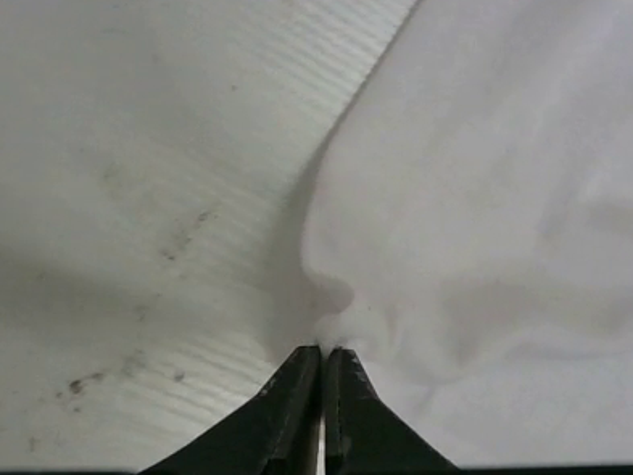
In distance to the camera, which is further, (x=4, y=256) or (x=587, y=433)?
(x=587, y=433)

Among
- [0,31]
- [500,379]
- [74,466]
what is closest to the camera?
[0,31]

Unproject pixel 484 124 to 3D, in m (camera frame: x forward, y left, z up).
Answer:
(0.182, -0.048, 0.032)

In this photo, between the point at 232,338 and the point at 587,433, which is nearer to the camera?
the point at 232,338

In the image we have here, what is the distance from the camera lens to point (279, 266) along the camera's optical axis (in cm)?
17.5

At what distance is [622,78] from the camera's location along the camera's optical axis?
0.191 metres

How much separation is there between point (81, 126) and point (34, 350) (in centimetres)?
5.8

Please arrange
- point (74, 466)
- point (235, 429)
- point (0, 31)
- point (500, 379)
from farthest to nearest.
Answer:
point (500, 379) > point (74, 466) > point (0, 31) > point (235, 429)

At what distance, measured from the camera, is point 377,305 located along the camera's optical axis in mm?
184

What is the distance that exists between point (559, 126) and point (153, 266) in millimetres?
125

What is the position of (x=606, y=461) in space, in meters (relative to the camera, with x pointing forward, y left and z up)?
(0.227, -0.111, -0.085)

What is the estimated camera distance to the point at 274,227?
0.172 metres

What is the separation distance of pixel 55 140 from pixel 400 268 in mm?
97

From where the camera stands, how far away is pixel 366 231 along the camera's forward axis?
0.588ft

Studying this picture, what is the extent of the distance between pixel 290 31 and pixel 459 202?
68 millimetres

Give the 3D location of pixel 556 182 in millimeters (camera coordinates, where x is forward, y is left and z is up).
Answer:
(193, -74, 17)

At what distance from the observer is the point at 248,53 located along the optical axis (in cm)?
16.1

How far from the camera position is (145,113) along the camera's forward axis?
0.157m

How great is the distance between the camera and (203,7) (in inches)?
6.13

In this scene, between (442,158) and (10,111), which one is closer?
(10,111)

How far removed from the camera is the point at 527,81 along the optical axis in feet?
0.600

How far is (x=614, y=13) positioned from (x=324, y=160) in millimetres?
97

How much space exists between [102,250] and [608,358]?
0.561 feet
